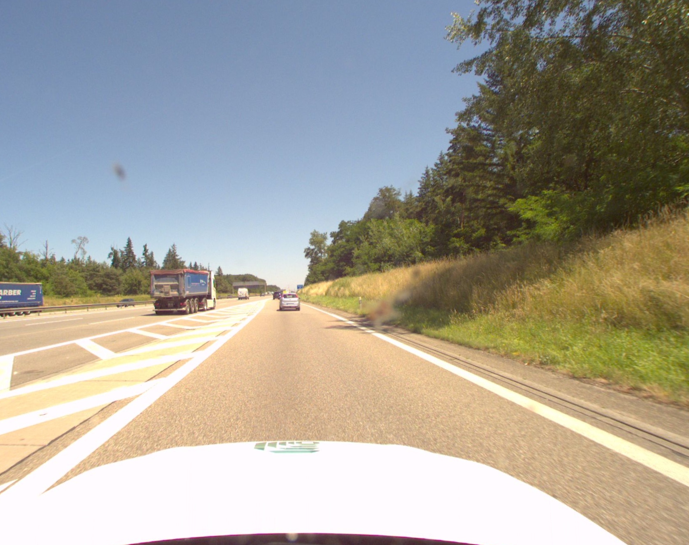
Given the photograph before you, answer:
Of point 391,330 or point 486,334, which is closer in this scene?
point 486,334

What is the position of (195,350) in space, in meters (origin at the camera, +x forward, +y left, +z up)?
(10.37, 4.11, -2.10)

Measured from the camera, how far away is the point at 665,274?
9.89 meters

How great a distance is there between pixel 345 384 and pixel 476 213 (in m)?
48.8

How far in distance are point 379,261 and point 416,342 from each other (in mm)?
46011

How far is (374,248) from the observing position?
59.7m

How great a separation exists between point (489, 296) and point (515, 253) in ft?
12.9

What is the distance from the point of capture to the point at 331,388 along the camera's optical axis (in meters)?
6.32

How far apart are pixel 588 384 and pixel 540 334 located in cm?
337

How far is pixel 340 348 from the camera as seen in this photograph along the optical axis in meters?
10.8

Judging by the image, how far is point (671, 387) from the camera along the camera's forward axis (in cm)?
581

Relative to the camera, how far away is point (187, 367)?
7933 millimetres

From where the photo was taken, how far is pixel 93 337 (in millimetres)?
13524

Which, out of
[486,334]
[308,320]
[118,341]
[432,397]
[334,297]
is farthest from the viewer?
[334,297]

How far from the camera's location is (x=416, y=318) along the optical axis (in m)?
17.1

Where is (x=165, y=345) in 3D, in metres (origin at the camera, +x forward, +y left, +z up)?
(11.35, 5.47, -2.17)

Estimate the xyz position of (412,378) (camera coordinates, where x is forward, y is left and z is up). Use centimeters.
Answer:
(708, -110, -181)

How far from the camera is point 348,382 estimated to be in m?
6.72

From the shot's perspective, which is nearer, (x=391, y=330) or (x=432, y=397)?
(x=432, y=397)

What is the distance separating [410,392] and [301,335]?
27.4ft

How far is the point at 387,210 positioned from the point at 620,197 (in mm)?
62286

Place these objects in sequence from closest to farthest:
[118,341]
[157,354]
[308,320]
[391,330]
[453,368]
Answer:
1. [453,368]
2. [157,354]
3. [118,341]
4. [391,330]
5. [308,320]

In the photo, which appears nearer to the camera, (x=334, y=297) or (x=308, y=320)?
(x=308, y=320)
